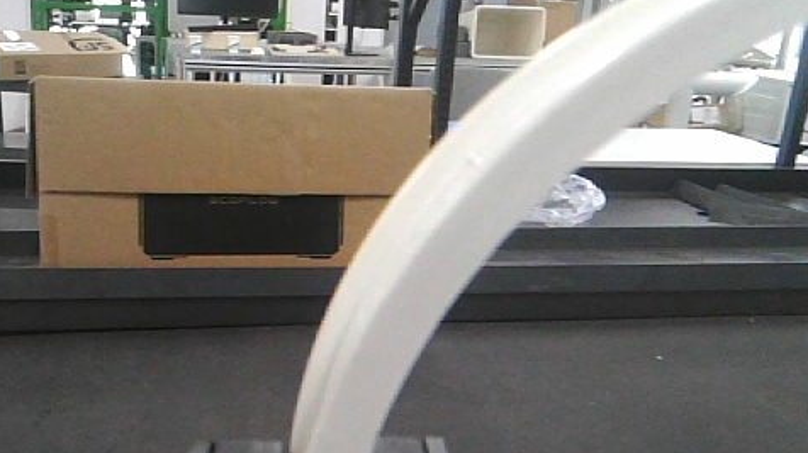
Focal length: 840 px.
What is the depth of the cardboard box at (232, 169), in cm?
97.4
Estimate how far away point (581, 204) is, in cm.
168.2
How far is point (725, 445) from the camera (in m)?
0.810
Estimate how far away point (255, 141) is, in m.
0.961
